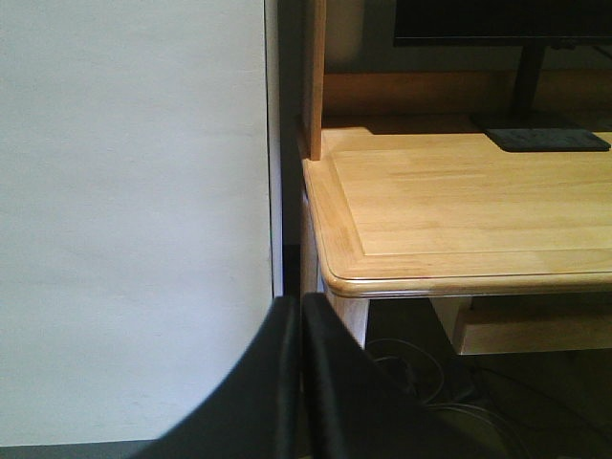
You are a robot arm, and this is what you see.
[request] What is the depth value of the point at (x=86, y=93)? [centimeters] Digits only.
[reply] 65.5
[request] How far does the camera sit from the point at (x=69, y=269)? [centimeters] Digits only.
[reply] 79.1
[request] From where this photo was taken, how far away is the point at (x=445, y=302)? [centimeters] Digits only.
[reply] 52.5
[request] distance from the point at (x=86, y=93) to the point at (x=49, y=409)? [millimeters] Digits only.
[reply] 652
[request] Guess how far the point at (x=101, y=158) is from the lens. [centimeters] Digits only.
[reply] 70.2
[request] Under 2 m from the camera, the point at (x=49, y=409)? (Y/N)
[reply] Y.
